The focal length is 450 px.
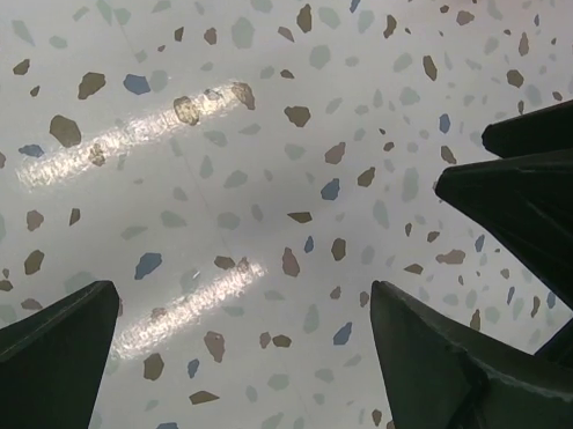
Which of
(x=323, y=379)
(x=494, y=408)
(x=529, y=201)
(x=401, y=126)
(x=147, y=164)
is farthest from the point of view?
(x=401, y=126)

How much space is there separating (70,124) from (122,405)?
0.164 m

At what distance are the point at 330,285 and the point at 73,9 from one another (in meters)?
0.235

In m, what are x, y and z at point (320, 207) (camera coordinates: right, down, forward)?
(0.023, -0.005, 0.316)

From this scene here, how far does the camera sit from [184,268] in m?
0.273

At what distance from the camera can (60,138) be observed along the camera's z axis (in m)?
0.245

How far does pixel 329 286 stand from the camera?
0.318 meters

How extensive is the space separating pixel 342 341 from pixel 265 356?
5.9 centimetres

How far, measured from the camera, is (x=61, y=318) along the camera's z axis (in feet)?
0.341

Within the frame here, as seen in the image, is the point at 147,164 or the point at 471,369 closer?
the point at 471,369

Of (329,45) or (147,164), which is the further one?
(329,45)

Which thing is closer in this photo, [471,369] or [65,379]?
[471,369]

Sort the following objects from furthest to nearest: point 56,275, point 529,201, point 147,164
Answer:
1. point 147,164
2. point 56,275
3. point 529,201

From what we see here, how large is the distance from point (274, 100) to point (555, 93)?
0.291 m

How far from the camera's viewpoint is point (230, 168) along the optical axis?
0.288 m

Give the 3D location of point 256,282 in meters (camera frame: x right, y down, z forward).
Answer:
(-0.020, 0.044, 0.294)

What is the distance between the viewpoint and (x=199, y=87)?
280 millimetres

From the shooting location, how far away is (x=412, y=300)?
4.89 inches

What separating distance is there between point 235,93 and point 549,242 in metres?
0.197

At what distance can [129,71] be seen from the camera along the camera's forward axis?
10.29 inches

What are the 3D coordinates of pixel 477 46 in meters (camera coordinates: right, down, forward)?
(0.162, -0.142, 0.387)

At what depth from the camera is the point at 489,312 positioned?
0.386 m

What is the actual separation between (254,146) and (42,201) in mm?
131
